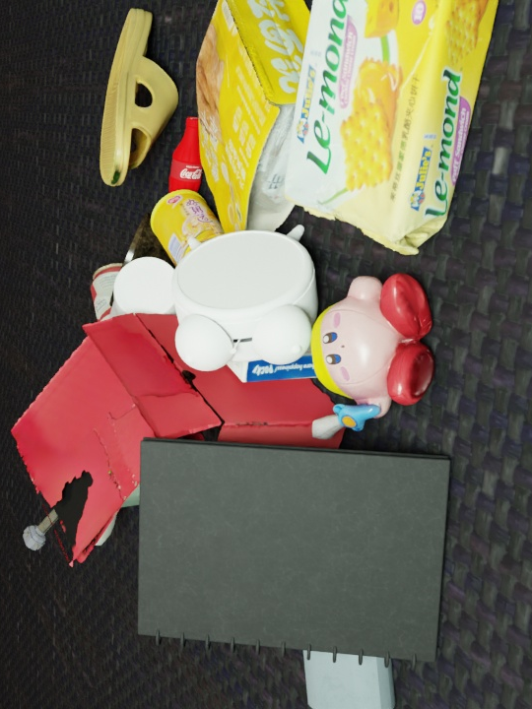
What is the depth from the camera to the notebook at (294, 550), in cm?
69.5
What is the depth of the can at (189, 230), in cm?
97.8
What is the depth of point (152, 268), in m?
1.069
